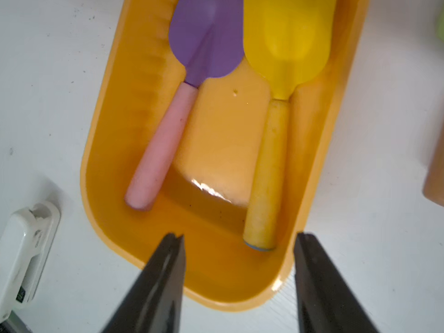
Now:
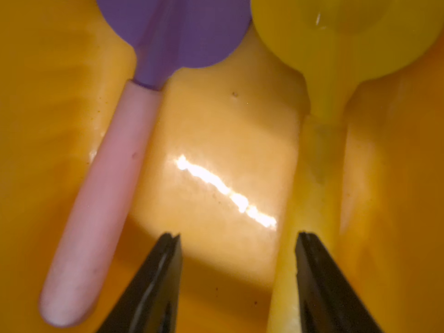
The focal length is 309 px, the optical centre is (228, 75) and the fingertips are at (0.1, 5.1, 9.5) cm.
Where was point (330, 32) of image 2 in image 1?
[281, 60]
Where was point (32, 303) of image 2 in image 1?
[123, 194]
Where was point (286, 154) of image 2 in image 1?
[259, 122]
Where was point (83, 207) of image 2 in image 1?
[154, 144]
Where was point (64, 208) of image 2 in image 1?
[140, 150]
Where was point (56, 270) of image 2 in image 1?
[136, 177]
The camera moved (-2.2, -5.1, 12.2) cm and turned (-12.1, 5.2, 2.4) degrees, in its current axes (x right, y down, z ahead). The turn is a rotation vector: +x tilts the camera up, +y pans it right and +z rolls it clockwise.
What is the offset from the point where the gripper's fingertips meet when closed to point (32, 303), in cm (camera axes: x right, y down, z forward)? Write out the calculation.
In image 1: (123, 194)
Lens distortion: small
Corrected for the turn = (123, 194) rotated by (12.1, -5.2, -2.4) degrees = (101, 131)
Disparity in y = 131 − 303 = -172 px
Pixels from centre = 131 − 75 = 56 px
Depth = (focal length × move down − pixels from centre × move ahead) ÷ disparity = (309 × (-5.1) − 56 × 12.2) ÷ (-172) = (-1575.9 − 683.2) ÷ (-172) = -2259.1 ÷ (-172) = 13.1 cm
Right of the camera ≈ -8.4 cm
Down from the camera ≈ 9.1 cm
From the fingertips = (right, down, depth) − fingertips = (-8.4, 9.1, 13.1) − (0.1, 5.1, 9.5) = (-8.5, 4.0, 3.6) cm
If I closed now, would that point be between the fingertips? no
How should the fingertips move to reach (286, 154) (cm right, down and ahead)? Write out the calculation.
In image 1: (259, 122)
Lens distortion: small
Corrected for the turn = (259, 122) rotated by (12.1, -5.2, -2.4) degrees = (231, 56)
Disparity in y = 56 − 154 = -98 px
Pixels from centre = 56 − 75 = -19 px
Depth = (focal length × move down − pixels from centre × move ahead) ÷ disparity = (309 × (-5.1) − (-19) × 12.2) ÷ (-98) = (-1575.9 − (-231.8)) ÷ (-98) = -1344.1 ÷ (-98) = 13.7 cm
Right of the camera ≈ 2.5 cm
Down from the camera ≈ 3.3 cm
From the fingertips = (right, down, depth) − fingertips = (2.5, 3.3, 13.7) − (0.1, 5.1, 9.5) = (2.4, -1.8, 4.2) cm
If I closed now, would that point be between the fingertips? no
